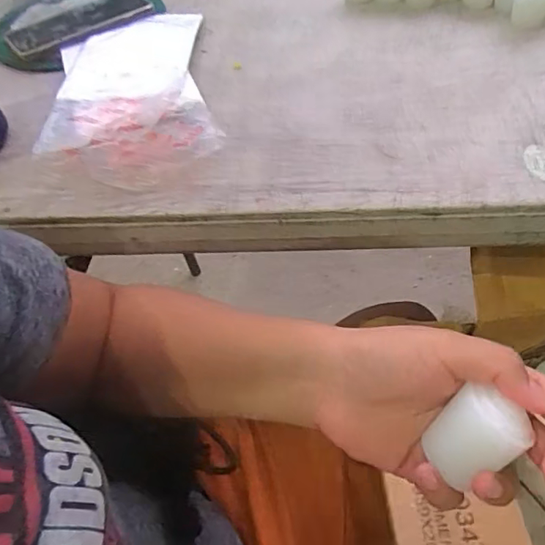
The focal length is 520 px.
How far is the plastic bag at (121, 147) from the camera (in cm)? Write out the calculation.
Opposite edges: (34, 154), (214, 120)
Physical span ≈ 16.3 cm
Span in pixels = √((214 − 34)² + (154 − 120)²) = 183 px
Depth = focal length × physical span ÷ span in pixels = 520 × 16.3 ÷ 183 = 46.3 cm
